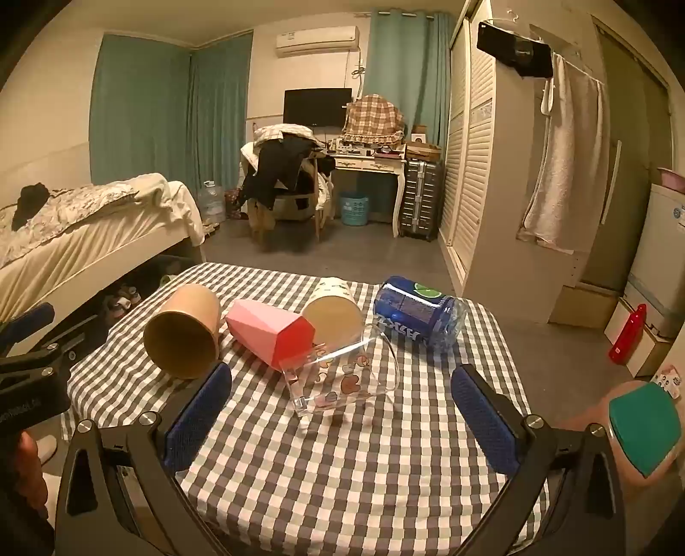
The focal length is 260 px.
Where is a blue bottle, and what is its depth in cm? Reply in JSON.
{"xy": [431, 317], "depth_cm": 29.2}
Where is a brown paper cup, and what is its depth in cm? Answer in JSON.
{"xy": [182, 335], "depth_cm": 28.2}
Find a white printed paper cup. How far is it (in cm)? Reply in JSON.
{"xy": [332, 309], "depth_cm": 29.6}
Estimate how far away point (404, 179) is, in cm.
209.6
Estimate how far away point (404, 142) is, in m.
2.233
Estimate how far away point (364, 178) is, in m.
2.520
